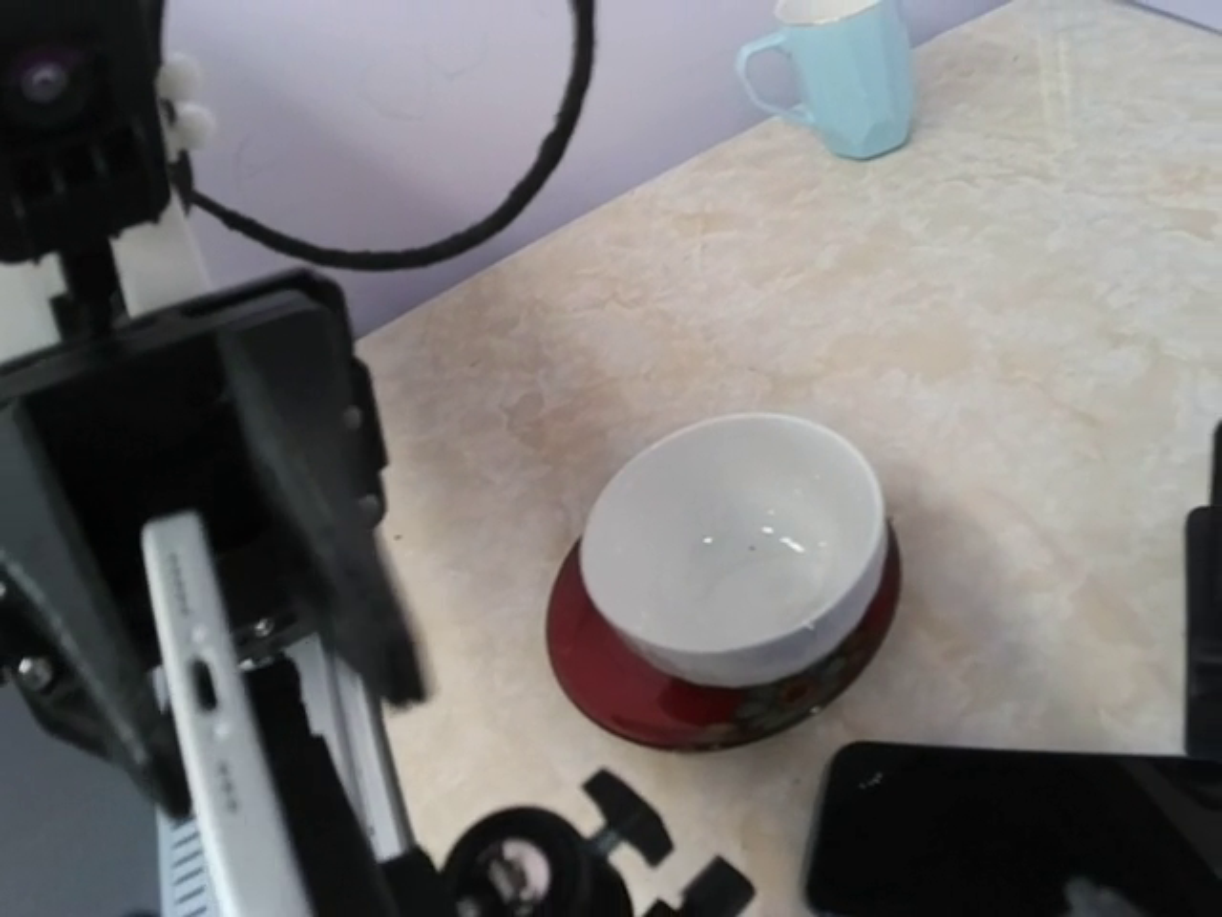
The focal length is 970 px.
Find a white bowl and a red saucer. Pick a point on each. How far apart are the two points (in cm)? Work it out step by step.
White bowl: pixel (736, 543), depth: about 41.9 cm
Red saucer: pixel (631, 698), depth: about 39.6 cm
Gap across the image: about 7.7 cm
Depth gap = 41.9 - 39.6 = 2.3 cm
Total distance = sqrt(gap across the image^2 + depth gap^2) = sqrt(7.7^2 + 2.3^2) = 8.0 cm
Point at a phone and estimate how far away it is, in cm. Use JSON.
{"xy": [948, 831], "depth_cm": 31.8}
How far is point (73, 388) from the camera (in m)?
0.16
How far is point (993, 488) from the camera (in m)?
0.42
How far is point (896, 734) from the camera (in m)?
0.36
